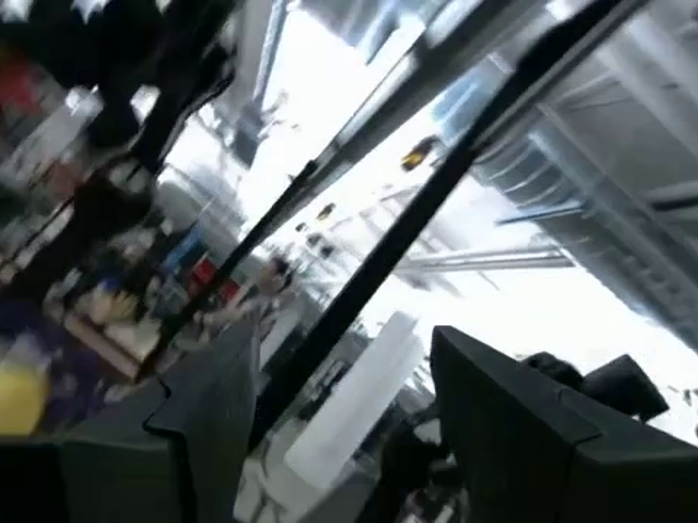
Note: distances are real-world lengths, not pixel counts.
<question>Next, the distance between the point at (480, 368) and the point at (99, 63).</question>
<answer>0.43 meters</answer>
<question>What's the spatial distance between the point at (694, 214) and the point at (678, 217)?</question>
<answer>0.07 meters</answer>
<question>Depth of the point at (99, 63) from the viewer?</question>
<answer>0.39 meters</answer>
<question>Tell me how far it is between the point at (143, 503) and the point at (374, 411).</question>
<answer>5.06 meters</answer>
<question>Compare the depth of the point at (480, 368) and the point at (678, 217). Which is farther?</question>
<answer>The point at (678, 217)</answer>
<question>Estimate how far from the lens the point at (374, 411) is.</question>
<answer>4.87 meters</answer>
<question>As seen in the photo, which lies farther from the camera: the point at (694, 214) or the point at (143, 503)?</question>
<answer>The point at (694, 214)</answer>
